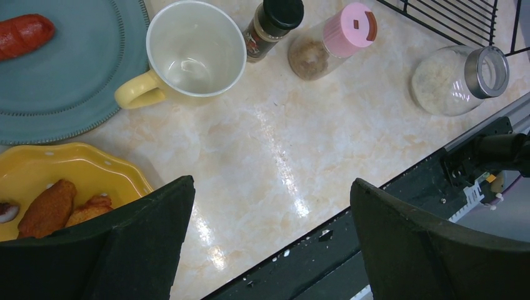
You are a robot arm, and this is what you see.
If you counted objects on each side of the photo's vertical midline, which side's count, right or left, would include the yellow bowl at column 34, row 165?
Left.
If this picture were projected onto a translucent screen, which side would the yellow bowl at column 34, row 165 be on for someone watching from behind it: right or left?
Right.
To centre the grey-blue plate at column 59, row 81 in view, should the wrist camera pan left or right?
Left.
